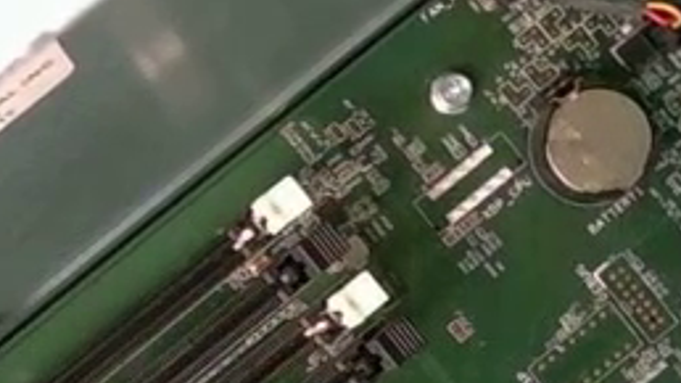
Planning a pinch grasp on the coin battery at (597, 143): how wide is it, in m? 0.020 meters
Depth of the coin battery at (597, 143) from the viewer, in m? 0.190 meters
